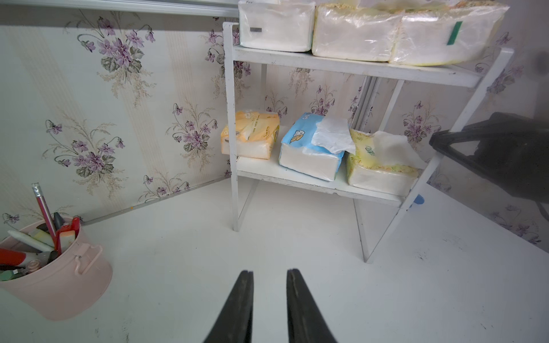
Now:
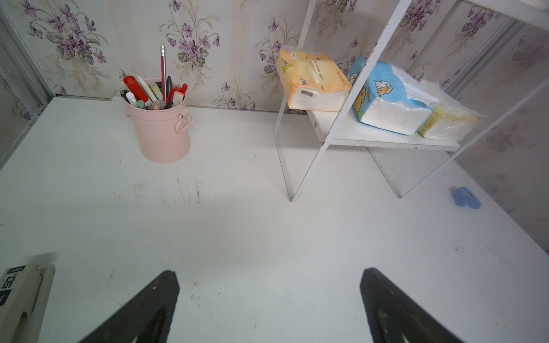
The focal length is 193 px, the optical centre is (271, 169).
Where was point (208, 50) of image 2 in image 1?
[112, 154]
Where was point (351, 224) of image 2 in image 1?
[316, 282]
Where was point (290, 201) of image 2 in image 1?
hidden
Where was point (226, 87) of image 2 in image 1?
[149, 180]
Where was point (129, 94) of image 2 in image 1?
out of view
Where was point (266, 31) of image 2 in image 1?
[172, 117]
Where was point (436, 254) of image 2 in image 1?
[405, 273]
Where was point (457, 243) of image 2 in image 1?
[419, 249]
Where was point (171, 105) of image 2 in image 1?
[59, 252]
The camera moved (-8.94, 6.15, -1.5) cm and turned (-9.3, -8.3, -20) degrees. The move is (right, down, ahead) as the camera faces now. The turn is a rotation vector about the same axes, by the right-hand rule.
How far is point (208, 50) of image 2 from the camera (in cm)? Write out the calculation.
Match in image 1: (112, 154)
Lens distortion: small, but non-square pixels can throw off triangulation
Depth by eye ≈ 45.3 cm
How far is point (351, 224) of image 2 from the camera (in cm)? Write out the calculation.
Match in image 1: (316, 282)
Lens distortion: small, but non-square pixels can throw off triangulation
Depth by eye ≈ 39.6 cm
